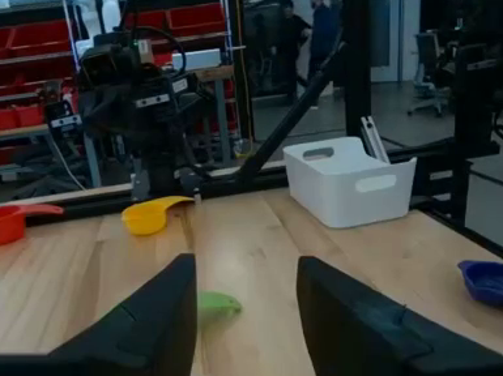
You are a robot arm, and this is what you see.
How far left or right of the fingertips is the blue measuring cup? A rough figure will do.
right: 25 cm
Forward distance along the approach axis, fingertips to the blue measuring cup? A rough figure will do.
about 25 cm
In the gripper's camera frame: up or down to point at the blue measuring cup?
down
